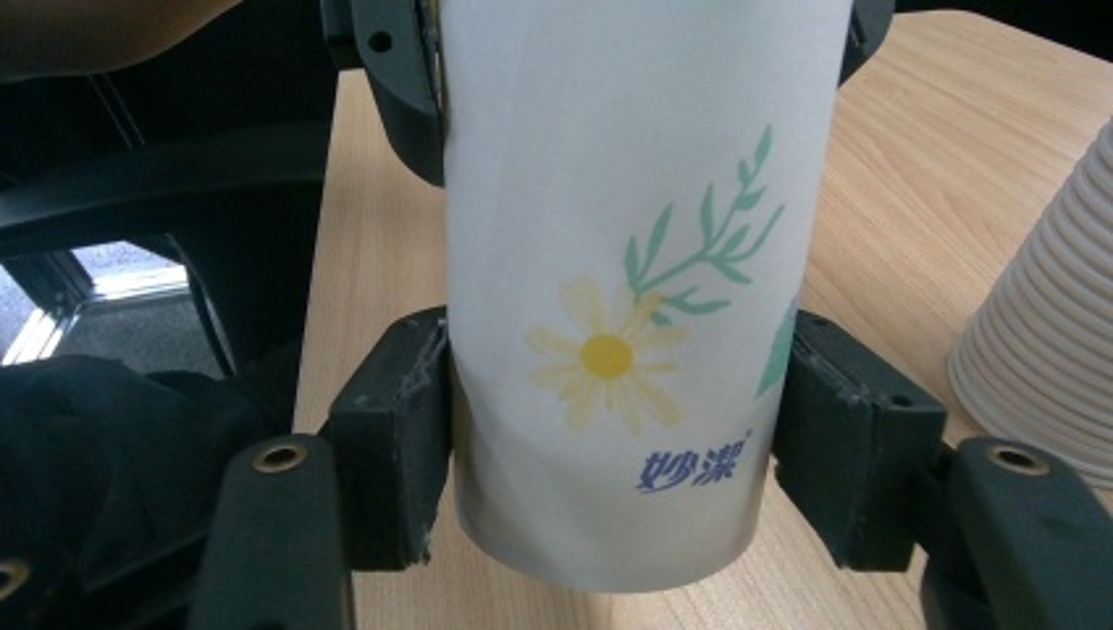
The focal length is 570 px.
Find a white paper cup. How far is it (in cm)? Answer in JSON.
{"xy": [639, 111], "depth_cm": 5.9}
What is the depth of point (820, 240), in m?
0.281
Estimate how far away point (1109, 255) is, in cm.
15.3
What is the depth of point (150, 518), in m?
0.212
